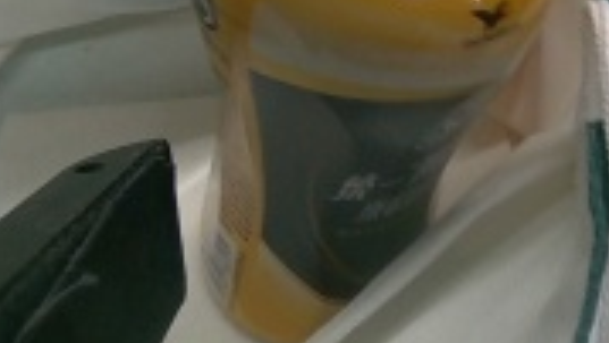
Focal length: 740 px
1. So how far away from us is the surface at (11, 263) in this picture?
~7.2 centimeters
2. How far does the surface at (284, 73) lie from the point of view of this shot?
~11.1 centimeters
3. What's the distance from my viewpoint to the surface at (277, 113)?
~12.1 centimeters
